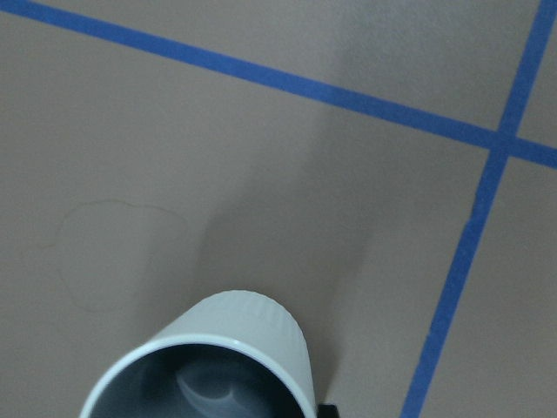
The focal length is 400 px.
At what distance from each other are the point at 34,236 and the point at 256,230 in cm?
13.7

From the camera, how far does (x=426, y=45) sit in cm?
21.4

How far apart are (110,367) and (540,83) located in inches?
11.42

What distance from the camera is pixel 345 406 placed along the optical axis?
228 millimetres

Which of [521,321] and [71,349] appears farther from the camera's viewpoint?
[71,349]

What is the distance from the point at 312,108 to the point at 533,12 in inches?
4.83

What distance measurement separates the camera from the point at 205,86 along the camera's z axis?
22.8 cm

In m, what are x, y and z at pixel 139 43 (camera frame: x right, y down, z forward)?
(-0.080, -0.094, 0.231)

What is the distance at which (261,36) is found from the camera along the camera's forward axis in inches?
8.79

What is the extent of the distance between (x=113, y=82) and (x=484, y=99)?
206 mm

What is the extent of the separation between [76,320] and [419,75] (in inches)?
9.62

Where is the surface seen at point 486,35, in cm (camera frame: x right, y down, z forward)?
(10.9, -9.0, 21.0)

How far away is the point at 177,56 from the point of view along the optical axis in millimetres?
229

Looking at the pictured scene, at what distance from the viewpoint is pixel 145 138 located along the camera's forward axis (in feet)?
0.767

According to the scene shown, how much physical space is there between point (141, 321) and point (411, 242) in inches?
6.42

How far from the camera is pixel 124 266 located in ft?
0.785

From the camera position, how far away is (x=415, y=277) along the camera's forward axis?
0.220m

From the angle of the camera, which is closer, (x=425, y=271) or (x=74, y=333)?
(x=425, y=271)

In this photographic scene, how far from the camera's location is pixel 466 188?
215mm

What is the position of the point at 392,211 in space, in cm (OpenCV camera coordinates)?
(6.1, 0.2, 22.0)
